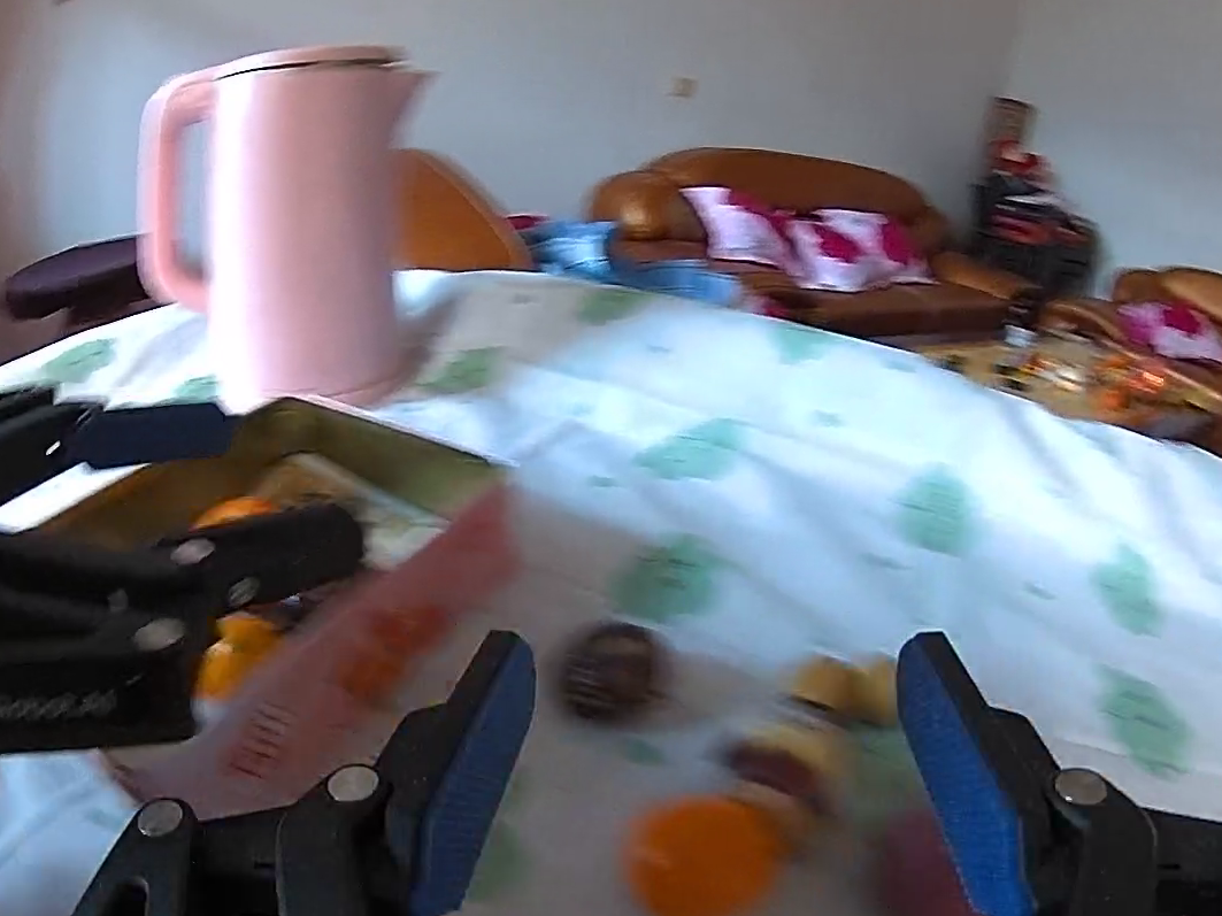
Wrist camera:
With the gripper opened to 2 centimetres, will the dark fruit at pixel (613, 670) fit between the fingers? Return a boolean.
False
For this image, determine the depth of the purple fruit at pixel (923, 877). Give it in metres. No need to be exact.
0.15 metres.
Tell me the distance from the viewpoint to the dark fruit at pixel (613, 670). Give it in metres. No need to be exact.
0.22 metres.
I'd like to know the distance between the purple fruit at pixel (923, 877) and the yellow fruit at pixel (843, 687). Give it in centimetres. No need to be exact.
9 centimetres.
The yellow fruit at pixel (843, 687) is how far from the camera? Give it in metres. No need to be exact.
0.23 metres.
